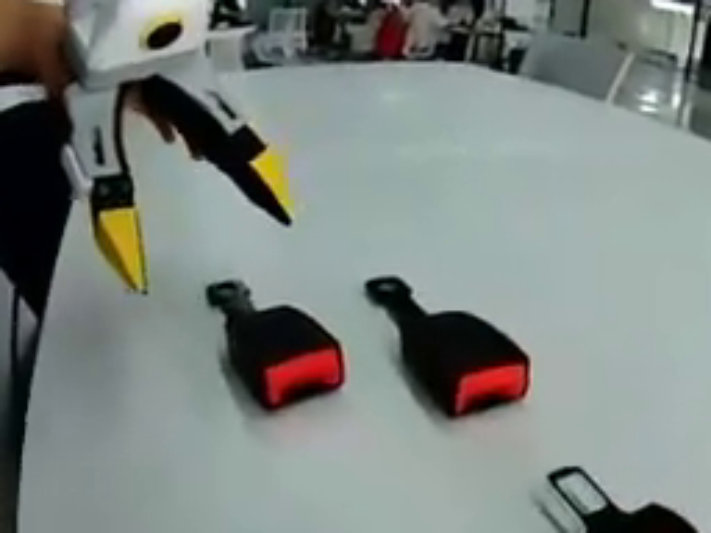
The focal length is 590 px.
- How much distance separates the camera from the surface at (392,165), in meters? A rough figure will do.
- Approx. 0.72m
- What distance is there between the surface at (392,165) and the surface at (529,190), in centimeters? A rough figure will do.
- Approx. 17cm
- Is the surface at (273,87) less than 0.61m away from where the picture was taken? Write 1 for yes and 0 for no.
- 0
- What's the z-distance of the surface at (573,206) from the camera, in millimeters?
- Approx. 615mm
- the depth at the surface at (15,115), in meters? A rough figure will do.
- Approx. 0.97m
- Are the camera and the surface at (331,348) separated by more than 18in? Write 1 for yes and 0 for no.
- 0
